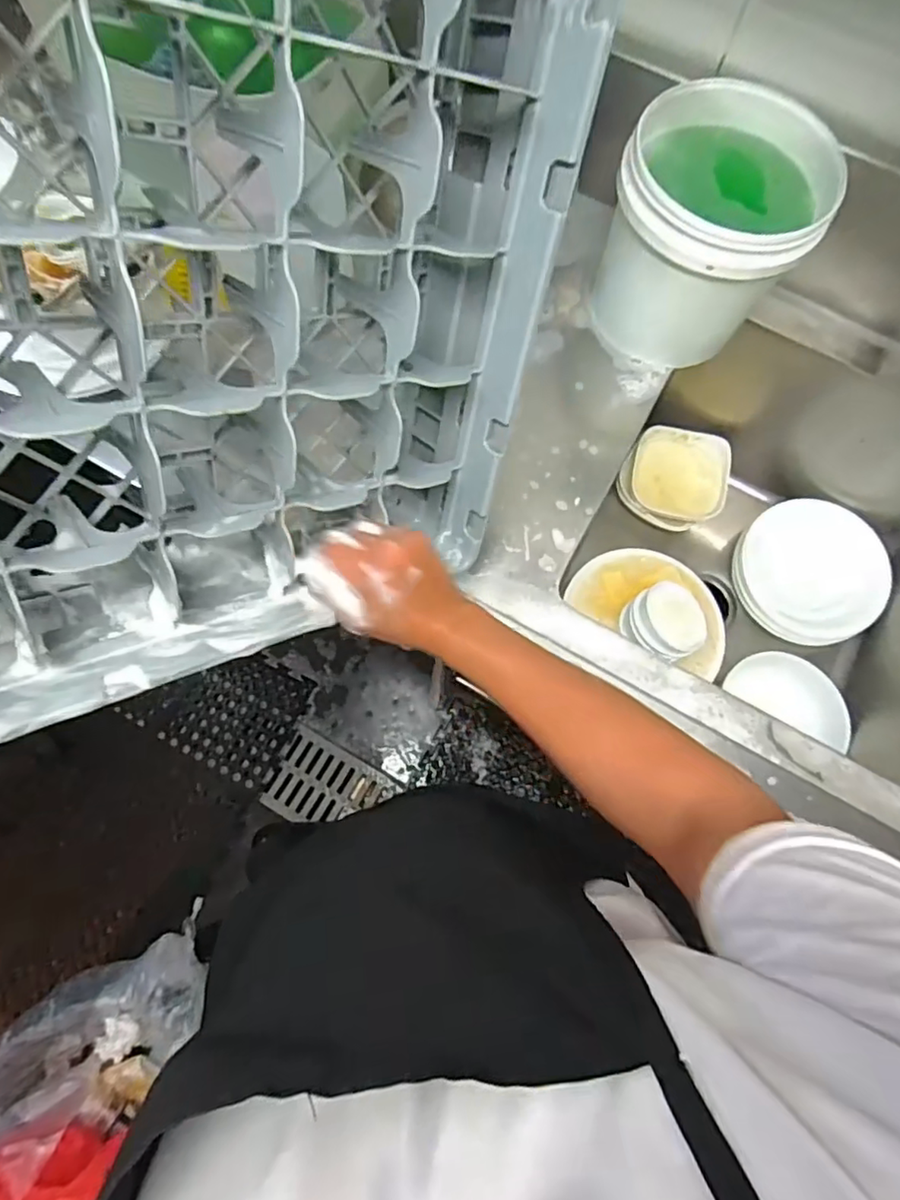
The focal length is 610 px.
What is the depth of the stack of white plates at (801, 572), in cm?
98.3
